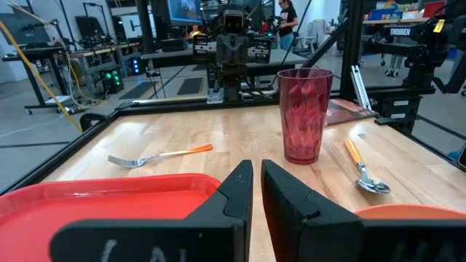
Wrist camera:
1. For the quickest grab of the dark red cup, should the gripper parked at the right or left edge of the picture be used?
Right.
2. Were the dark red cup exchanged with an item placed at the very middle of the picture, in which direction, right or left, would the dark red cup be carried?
Left.
